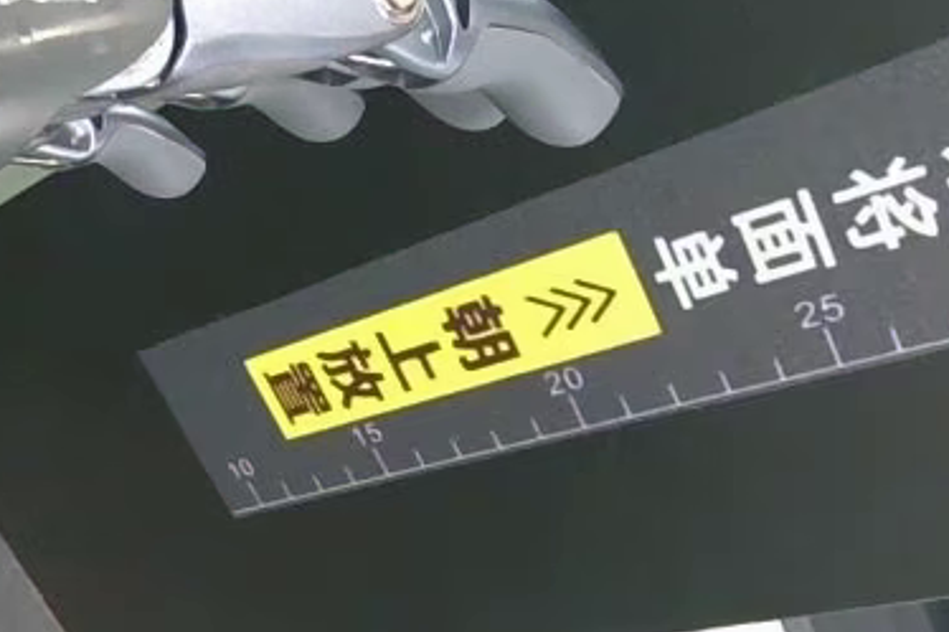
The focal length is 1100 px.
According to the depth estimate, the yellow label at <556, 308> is 18.4 centimeters from the camera.
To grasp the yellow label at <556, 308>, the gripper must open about 1.9 centimeters.
